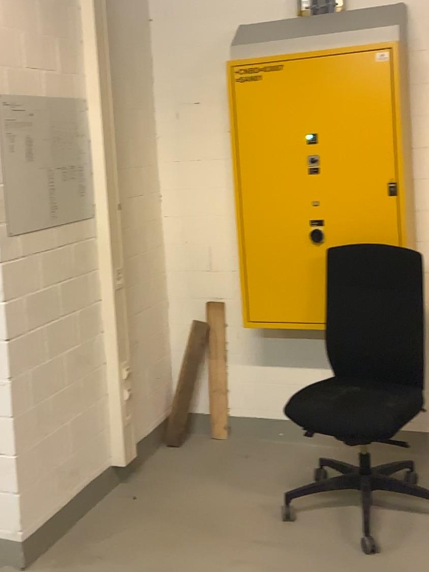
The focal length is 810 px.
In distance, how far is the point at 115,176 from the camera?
389 centimetres

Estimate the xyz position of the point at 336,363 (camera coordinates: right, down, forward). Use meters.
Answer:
(0.54, 0.34, 3.69)

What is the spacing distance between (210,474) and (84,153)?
5.37 ft

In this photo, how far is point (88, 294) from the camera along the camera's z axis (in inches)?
143

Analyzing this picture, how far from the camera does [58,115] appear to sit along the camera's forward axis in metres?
3.32

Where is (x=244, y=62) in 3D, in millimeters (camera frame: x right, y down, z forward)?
(144, -1053, 3742)

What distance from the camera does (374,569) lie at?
310 cm

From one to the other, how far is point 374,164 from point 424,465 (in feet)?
4.73

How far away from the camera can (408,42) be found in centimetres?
374

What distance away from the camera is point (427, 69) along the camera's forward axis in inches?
148

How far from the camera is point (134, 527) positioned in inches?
138

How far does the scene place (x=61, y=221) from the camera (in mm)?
3389

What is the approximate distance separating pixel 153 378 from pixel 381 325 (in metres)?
1.33

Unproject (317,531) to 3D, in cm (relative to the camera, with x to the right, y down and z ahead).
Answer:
(41, 98, 341)

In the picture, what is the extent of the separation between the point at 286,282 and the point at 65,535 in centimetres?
147

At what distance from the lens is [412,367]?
362 cm

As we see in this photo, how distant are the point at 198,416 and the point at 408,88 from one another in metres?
2.08
